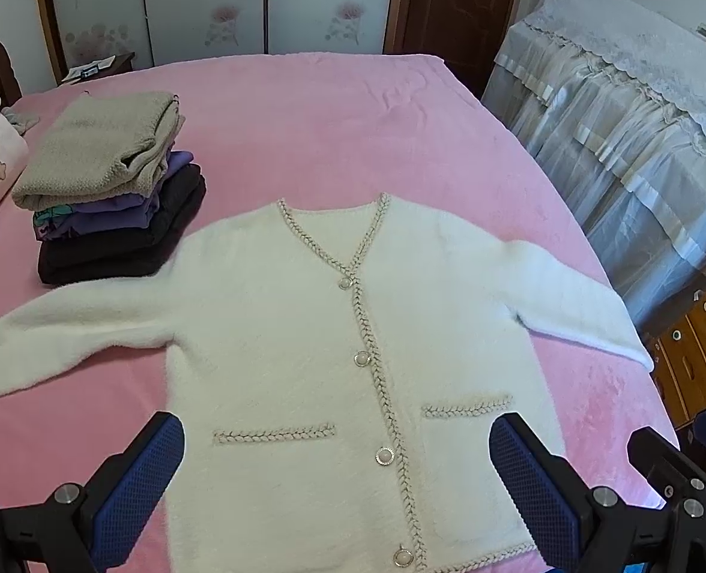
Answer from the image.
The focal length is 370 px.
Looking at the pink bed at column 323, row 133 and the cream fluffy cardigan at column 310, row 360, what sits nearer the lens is the cream fluffy cardigan.
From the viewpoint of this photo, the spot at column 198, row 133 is eighty-six centimetres away.
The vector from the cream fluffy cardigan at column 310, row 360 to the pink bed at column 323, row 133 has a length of sixty-two centimetres.
